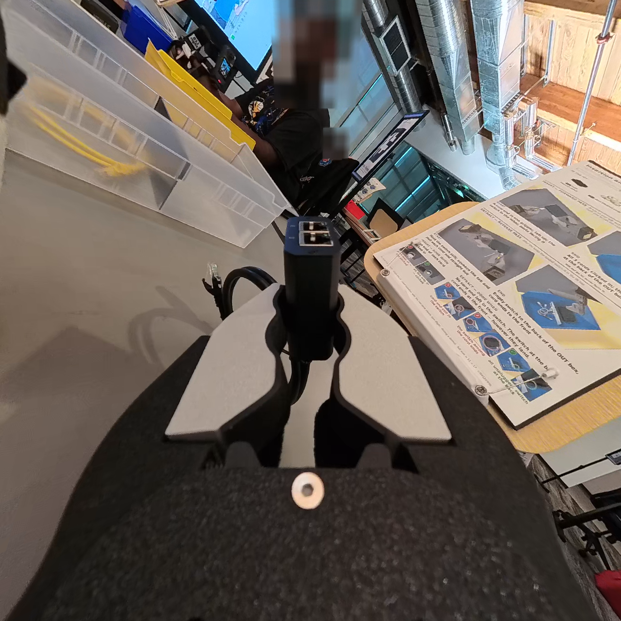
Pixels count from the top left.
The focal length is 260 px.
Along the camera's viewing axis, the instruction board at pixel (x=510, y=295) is 348 mm out.
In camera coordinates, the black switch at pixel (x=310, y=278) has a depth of 96 mm.
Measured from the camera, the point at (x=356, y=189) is 1113 mm away.
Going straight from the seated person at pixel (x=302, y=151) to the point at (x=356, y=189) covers 306 mm.
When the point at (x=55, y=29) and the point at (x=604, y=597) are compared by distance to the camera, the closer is the point at (x=55, y=29).
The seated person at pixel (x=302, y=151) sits 1163 mm from the camera.
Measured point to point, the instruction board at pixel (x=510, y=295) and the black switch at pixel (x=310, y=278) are 367 mm apart.
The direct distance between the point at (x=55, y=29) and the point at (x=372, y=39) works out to 6218 mm.
